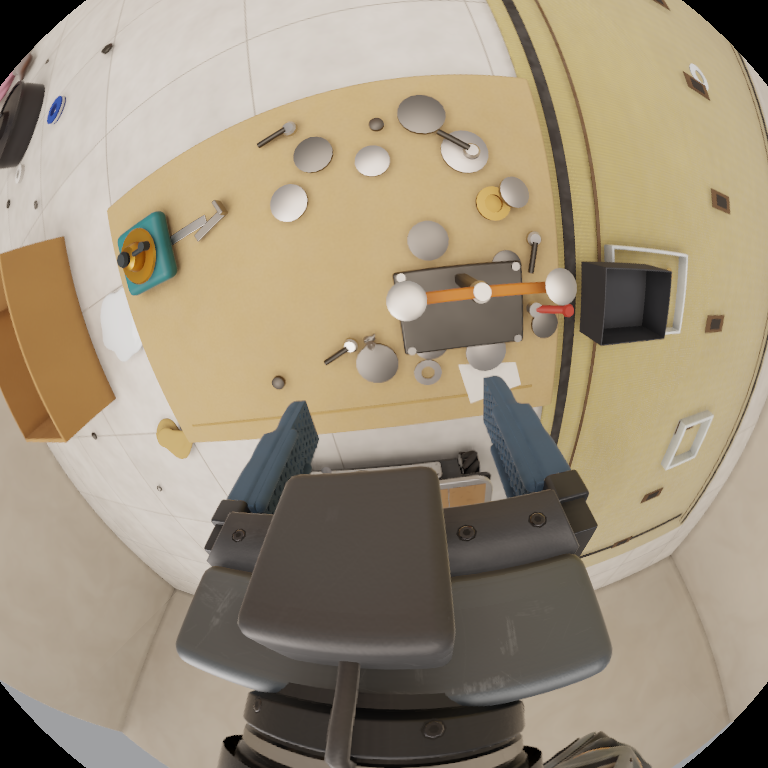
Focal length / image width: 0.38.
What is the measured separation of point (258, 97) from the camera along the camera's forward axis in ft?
1.192

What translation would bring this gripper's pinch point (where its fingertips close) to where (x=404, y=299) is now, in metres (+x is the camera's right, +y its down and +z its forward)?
(0.017, -0.113, 0.173)

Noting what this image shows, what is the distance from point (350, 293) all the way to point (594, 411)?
704mm

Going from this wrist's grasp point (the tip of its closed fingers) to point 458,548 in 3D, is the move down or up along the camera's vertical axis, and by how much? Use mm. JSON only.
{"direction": "down", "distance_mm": 22}

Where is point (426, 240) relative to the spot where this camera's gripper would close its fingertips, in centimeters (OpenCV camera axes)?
(6.6, -26.0, 30.0)

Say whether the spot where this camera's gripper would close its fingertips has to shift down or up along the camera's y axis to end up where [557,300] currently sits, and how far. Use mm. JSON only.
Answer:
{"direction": "up", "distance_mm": 119}

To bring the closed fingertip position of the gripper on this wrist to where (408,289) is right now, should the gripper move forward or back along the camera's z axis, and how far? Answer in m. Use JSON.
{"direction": "forward", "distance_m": 0.169}

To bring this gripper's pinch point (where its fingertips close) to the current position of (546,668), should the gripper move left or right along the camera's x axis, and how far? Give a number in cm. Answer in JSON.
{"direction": "right", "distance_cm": 2.2}

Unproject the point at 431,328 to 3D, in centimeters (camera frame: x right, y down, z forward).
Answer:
(8.8, -10.3, 53.0)

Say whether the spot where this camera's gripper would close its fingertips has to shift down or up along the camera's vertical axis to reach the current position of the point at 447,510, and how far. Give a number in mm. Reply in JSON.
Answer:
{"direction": "down", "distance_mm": 17}

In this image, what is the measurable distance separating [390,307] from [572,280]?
23.7cm

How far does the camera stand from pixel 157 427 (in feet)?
2.535

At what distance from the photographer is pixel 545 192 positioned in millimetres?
400

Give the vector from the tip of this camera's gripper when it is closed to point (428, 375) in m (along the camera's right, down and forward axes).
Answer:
(0.084, -0.032, 0.434)

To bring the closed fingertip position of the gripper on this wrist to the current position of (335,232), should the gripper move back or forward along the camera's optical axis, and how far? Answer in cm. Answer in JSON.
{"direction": "forward", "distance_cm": 30.9}

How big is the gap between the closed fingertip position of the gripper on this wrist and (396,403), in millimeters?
469

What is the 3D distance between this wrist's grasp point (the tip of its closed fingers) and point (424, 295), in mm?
211

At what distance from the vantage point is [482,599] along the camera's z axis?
0.145ft

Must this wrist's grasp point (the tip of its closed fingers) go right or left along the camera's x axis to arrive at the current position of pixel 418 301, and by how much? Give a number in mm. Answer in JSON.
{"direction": "right", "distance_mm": 34}
